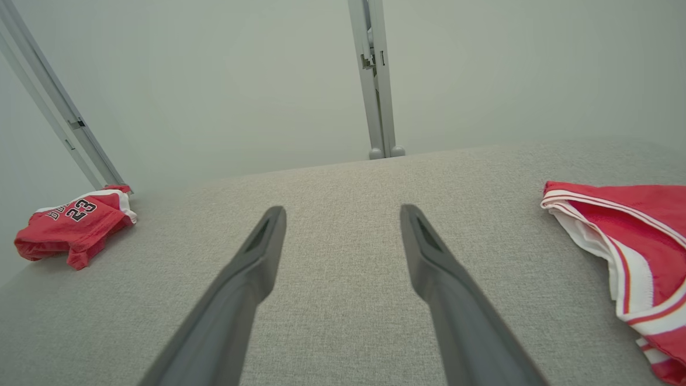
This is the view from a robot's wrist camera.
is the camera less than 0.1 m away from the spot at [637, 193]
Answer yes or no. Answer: no
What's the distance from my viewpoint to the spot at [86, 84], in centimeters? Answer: 86.9 cm
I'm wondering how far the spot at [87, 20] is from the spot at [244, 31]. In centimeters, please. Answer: 47.4 cm
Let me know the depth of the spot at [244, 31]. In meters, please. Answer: 0.744 m
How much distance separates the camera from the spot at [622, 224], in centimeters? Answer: 26.7 cm
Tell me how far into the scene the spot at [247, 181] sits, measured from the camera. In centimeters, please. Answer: 54.5 cm
